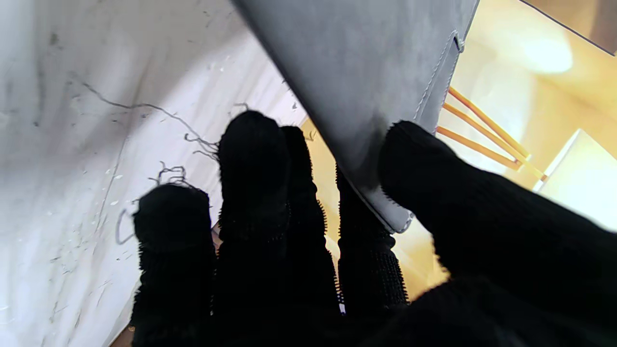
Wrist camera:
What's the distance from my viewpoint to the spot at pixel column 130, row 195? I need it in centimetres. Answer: 22.4 centimetres or so.
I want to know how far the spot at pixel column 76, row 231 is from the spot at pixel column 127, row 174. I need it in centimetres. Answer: About 5.8 centimetres, straight-line.
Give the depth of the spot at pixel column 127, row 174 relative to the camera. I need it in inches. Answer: Estimated at 8.1 inches.
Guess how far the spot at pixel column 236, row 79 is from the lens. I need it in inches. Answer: Somewhere near 9.3 inches.
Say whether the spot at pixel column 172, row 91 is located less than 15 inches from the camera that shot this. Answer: yes
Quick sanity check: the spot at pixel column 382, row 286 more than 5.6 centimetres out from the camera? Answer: yes
